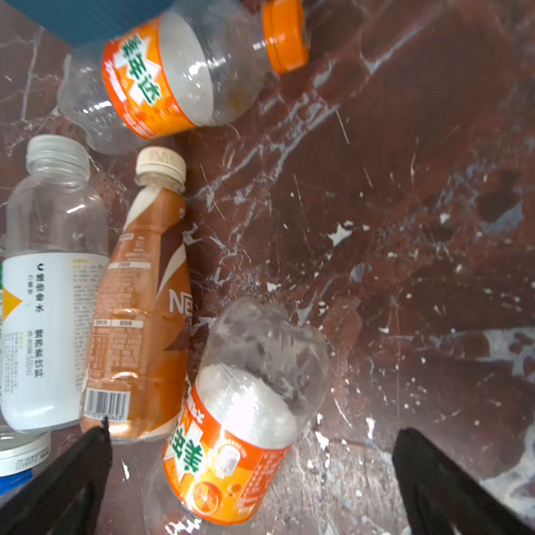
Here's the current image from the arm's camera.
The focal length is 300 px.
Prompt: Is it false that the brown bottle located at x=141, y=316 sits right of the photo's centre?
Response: yes

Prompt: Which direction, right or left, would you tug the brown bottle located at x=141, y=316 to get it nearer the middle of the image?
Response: right

